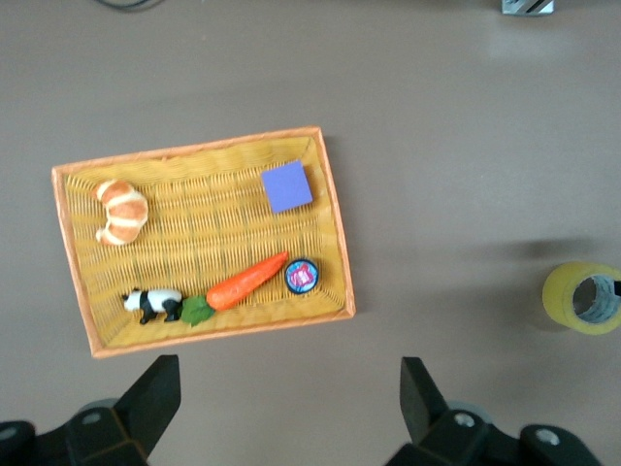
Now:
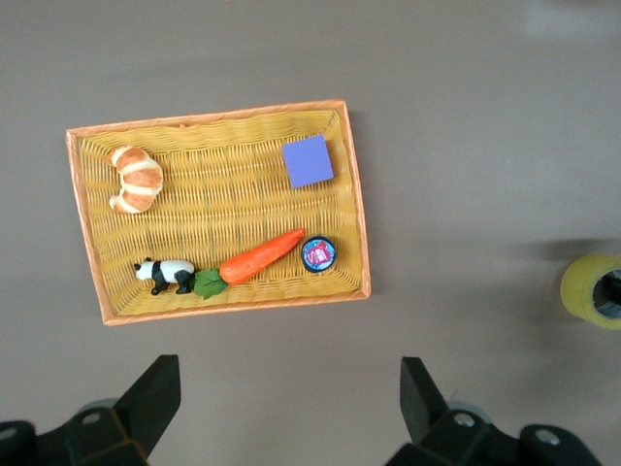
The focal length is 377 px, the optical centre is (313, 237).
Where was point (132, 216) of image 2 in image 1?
[119, 247]
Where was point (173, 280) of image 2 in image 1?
[161, 309]
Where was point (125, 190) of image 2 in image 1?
[111, 223]
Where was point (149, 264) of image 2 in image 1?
[137, 294]
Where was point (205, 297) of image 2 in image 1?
[193, 324]
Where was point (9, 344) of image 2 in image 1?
out of view
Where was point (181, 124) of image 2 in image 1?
[164, 157]
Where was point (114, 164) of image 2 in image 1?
[99, 198]
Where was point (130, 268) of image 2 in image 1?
[118, 299]
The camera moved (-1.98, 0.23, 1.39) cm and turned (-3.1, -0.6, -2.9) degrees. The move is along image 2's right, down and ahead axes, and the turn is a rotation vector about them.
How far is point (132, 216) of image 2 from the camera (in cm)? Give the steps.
In image 1: (119, 247)
Lens distortion: small
Corrected for the turn = (119, 247) rotated by (3.1, 0.6, 2.9) degrees = (124, 217)
Parallax in x = 124 - 132 = -8 px, too small to triangulate
Estimated depth ≈ 58.1 cm
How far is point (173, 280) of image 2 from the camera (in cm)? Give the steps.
In image 1: (161, 309)
Lens distortion: small
Corrected for the turn = (161, 309) rotated by (3.1, 0.6, 2.9) degrees = (164, 280)
Parallax in x = 164 - 173 = -9 px, too small to triangulate
Estimated depth ≈ 56.5 cm
